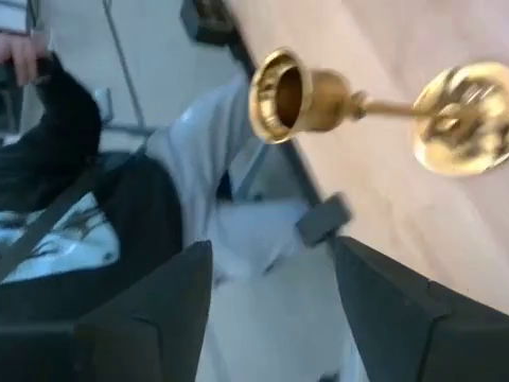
Operator: Which way is the gold holder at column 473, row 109 from the gripper, left or right?
Robot: right
Operator: What's the camera depth reading for the gold holder (cm)?
Robot: 20.9
